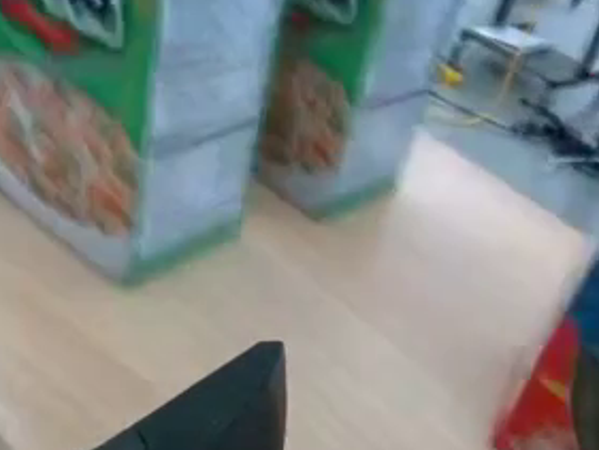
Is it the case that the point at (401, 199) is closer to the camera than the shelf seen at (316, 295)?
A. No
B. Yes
A.
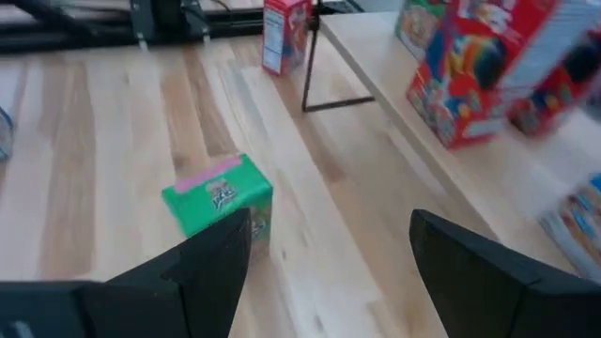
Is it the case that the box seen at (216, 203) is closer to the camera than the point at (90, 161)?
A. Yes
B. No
A.
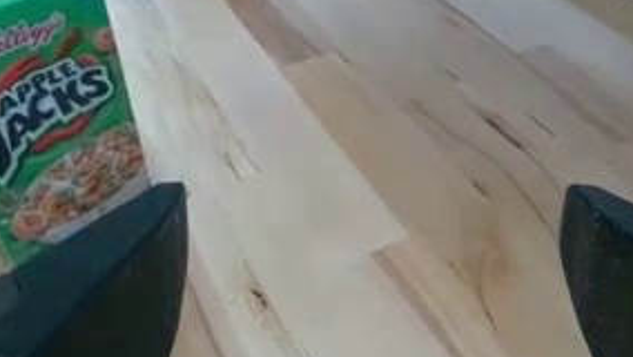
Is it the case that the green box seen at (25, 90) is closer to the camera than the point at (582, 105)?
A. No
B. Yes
B.
